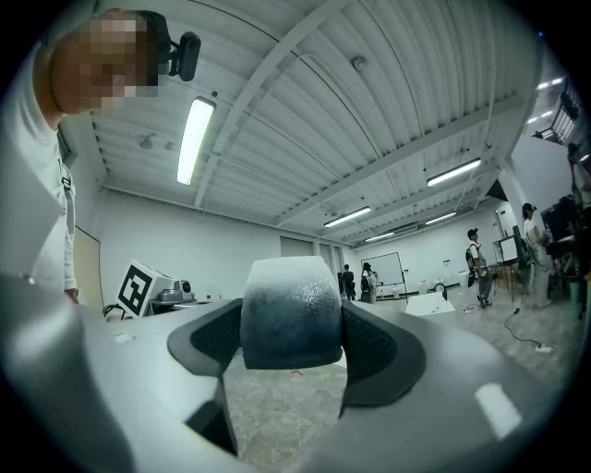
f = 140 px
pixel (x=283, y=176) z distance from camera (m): 2.2
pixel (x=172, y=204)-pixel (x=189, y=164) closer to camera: pixel (x=189, y=164)
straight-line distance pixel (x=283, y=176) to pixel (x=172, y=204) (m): 2.3
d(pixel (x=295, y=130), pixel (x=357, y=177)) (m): 1.3
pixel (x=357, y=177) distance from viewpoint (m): 2.1
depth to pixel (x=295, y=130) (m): 1.5
